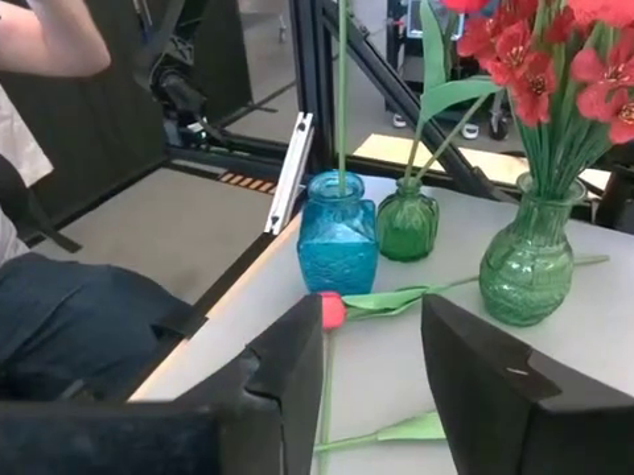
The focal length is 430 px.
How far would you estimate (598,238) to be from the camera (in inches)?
17.35

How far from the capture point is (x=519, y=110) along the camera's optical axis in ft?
0.752

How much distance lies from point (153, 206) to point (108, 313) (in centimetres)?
174.7

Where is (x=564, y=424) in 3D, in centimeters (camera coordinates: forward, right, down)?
(5.0, 3.0, 2.3)

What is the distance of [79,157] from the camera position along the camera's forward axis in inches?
82.63

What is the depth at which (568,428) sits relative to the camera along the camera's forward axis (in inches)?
1.95

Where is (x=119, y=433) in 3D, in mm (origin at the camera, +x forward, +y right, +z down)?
(35, -16, 16)

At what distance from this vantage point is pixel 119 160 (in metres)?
2.270

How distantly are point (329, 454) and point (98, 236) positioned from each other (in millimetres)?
1970

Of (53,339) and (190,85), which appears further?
(190,85)

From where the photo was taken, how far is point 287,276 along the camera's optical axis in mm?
446

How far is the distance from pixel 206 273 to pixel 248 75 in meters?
1.774

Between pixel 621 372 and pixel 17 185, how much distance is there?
996 millimetres

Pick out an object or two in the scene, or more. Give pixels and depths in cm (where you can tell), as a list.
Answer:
- small green vase (410, 219): 43.2 cm
- red-pink tulip bud (329, 313)
- larger green vase (530, 269): 33.1 cm
- blue glass vase (338, 238)

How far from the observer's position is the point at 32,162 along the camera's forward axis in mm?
1925

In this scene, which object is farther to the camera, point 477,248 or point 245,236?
point 245,236

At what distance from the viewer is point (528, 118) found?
0.758 ft
